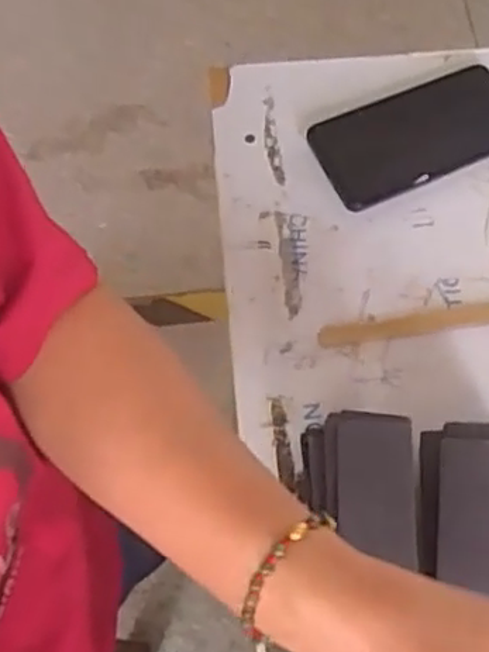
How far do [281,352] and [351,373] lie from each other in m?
0.050

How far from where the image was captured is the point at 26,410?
402 millimetres

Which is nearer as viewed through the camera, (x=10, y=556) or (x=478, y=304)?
(x=10, y=556)

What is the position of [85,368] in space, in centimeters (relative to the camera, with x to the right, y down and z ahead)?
(-7.3, 1.8, 38.9)

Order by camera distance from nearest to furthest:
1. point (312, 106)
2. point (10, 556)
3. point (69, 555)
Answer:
point (10, 556) < point (69, 555) < point (312, 106)

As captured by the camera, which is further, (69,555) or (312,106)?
(312,106)

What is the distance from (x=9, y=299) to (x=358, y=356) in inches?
10.81

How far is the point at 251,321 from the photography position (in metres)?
0.569

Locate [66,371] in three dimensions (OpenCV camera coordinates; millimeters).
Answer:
(-82, 20, 391)

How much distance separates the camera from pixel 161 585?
1257mm

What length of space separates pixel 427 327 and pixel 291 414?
114 millimetres

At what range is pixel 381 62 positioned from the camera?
64.2 centimetres

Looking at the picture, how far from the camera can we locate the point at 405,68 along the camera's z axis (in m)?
0.636

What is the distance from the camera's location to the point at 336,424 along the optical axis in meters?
0.495

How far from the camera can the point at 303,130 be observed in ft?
2.011

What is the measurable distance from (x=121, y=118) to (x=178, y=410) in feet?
4.187

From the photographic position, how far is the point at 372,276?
1.898ft

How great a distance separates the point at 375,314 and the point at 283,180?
0.124 m

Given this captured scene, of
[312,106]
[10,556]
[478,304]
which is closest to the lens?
[10,556]

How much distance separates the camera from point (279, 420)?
1.789ft

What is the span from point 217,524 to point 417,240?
307 millimetres

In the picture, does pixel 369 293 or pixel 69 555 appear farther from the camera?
pixel 369 293

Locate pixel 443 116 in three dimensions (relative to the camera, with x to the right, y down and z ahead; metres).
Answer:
(0.157, -0.166, 0.614)
